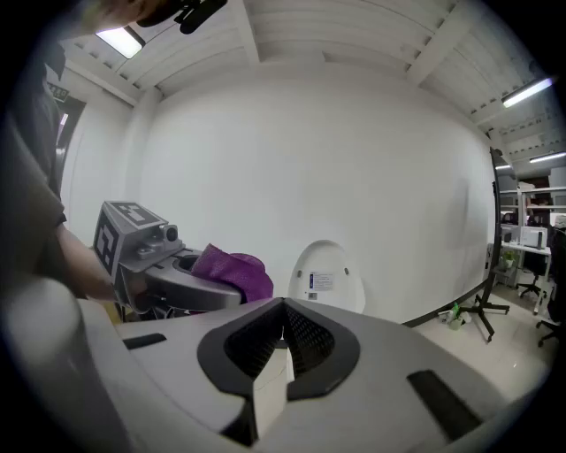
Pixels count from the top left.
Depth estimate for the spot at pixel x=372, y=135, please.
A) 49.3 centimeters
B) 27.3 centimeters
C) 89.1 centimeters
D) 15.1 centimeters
C
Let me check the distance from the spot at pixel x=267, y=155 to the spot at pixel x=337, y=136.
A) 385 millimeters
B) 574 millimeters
B
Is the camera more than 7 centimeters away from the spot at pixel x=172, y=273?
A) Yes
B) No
A
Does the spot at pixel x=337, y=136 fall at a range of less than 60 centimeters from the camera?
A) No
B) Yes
A
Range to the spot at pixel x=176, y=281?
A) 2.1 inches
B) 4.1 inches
B
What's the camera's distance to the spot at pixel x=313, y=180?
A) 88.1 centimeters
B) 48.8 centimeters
A
